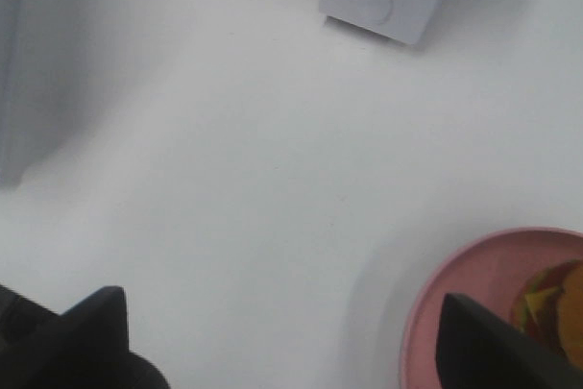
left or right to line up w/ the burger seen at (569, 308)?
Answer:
right
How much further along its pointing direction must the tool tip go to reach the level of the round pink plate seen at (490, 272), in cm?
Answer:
18
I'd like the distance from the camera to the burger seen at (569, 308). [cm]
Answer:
26
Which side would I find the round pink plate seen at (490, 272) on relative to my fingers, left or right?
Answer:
right
